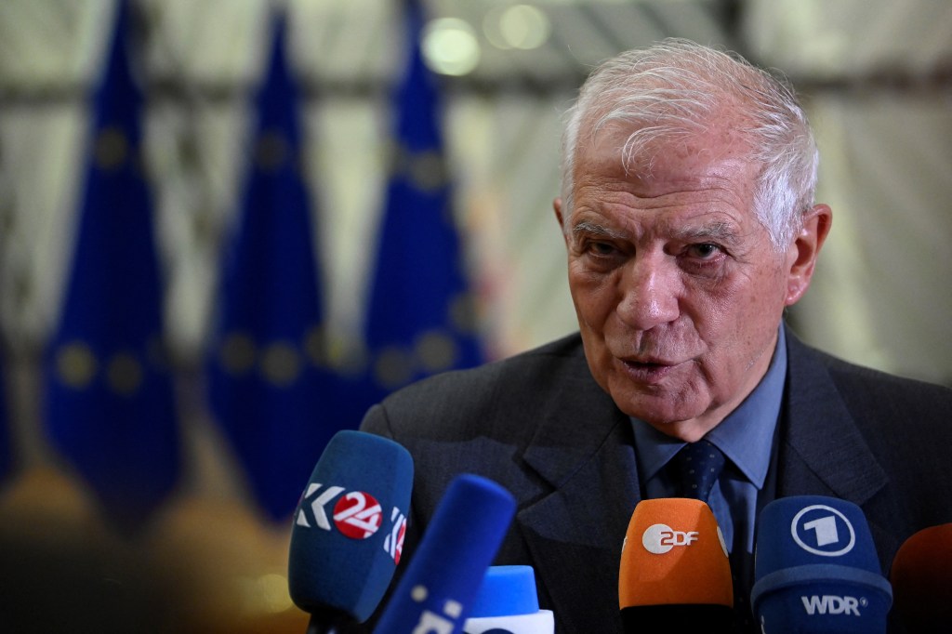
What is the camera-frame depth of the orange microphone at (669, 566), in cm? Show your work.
Edges: (676, 498), (676, 633)
True size parallel to the image plane ≈ 7.5 cm
Size in the image = 633 − 498 = 135 px
Focal length ≈ 3420 px
Depth = focal length × true size ÷ size in the image = 3420 × 7.5 ÷ 135 = 190.0 cm
